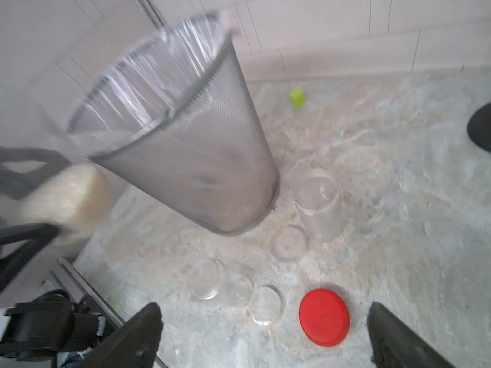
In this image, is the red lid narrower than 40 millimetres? Nope.
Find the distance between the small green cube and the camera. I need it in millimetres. 540
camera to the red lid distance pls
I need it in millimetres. 301
